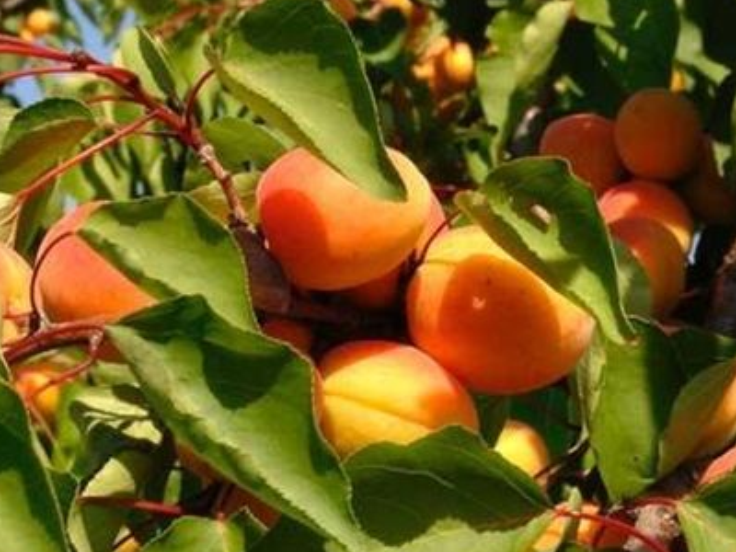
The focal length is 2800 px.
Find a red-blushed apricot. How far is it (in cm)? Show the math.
Position in the image: (492, 317)
Endpoints: (418, 267), (573, 368)
Size in pixels = √((573 − 418)² + (368 − 267)²) = 185 px
Actual size ≈ 4.9 cm
Distance from the camera = focal length × actual size ÷ size in pixels = 2800 × 4.9 ÷ 185 = 74.2 cm
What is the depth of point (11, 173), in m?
0.769
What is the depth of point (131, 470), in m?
0.778
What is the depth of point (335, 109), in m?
0.681
